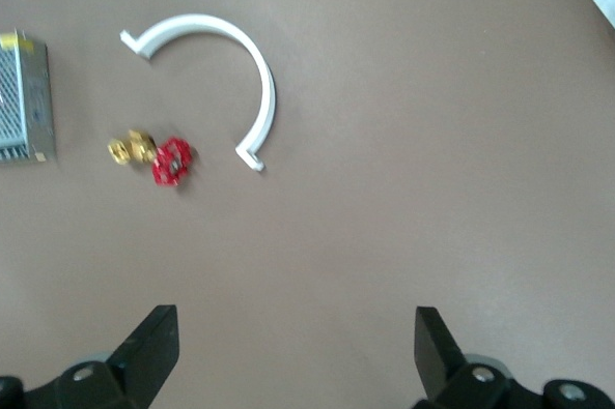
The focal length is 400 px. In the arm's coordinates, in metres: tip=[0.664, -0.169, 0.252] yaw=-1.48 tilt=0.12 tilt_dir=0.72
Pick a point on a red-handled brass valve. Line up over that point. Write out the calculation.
Red-handled brass valve: at (161, 156)
Going straight down, the gripper lands at: (330, 238)
Error right in the image ≈ -0.158 m
Error up in the image ≈ 0.087 m
Image right, in the arm's axes = (cos(yaw), sin(yaw)) = (cos(-1.48), sin(-1.48)) = (0.091, -0.996)
Image up, in the arm's axes = (-sin(yaw), cos(yaw)) = (0.996, 0.091)
Move = error right × image right + error up × image up = -0.158 × (0.091, -0.996) + 0.087 × (0.996, 0.091) = (0.072, 0.165) m
New position = tip + move = (0.664, -0.169) + (0.072, 0.165) = (0.736, -0.004) m
Length of the move = √(0.072² + 0.165²) = 0.180 m
Lined up before moving (within 0.02 m)? 0.180 ≥ 0.02, so no
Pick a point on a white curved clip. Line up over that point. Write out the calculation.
White curved clip: at (249, 49)
Going straight down, the gripper lands at: (330, 238)
Error right in the image ≈ -0.077 m
Error up in the image ≈ 0.198 m
Image right, in the arm's axes = (cos(yaw), sin(yaw)) = (cos(-1.48), sin(-1.48)) = (0.091, -0.996)
Image up, in the arm's axes = (-sin(yaw), cos(yaw)) = (0.996, 0.091)
Move = error right × image right + error up × image up = -0.077 × (0.091, -0.996) + 0.198 × (0.996, 0.091) = (0.190, 0.095) m
New position = tip + move = (0.664, -0.169) + (0.190, 0.095) = (0.854, -0.074) m
Length of the move = √(0.190² + 0.095²) = 0.212 m
Lined up before moving (within 0.02 m)? 0.212 ≥ 0.02, so no
